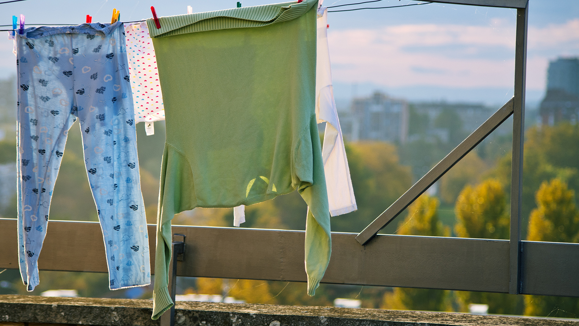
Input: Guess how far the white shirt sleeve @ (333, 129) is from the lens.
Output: I'd estimate 185 cm.
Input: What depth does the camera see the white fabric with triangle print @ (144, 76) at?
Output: Estimated at 199 cm.
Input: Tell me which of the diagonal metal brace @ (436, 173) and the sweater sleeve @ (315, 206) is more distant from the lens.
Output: The diagonal metal brace is deeper.
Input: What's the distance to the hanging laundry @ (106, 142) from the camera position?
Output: It's about 190 cm away.
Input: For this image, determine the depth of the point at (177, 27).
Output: That's 176 cm.
